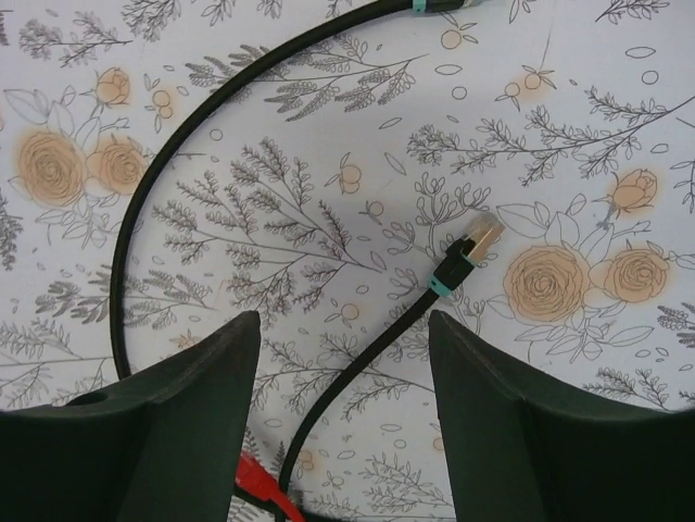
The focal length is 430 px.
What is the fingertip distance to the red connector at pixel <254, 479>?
13cm

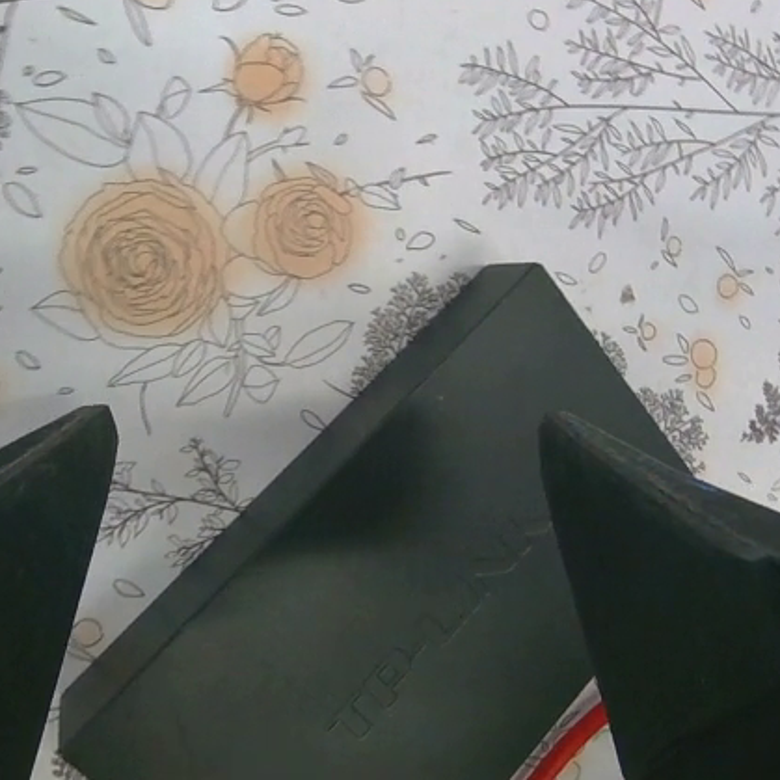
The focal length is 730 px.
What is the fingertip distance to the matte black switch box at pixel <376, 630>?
5cm

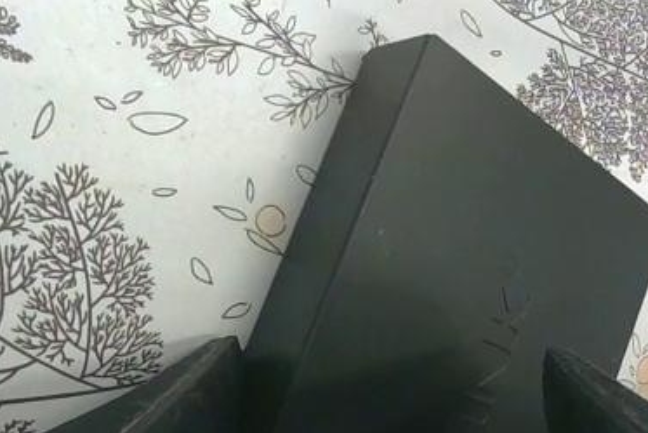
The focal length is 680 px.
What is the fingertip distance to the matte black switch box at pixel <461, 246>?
3cm

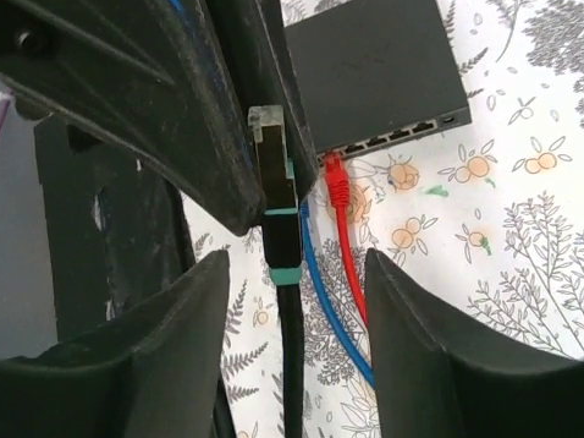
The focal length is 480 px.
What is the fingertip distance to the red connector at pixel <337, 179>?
15cm

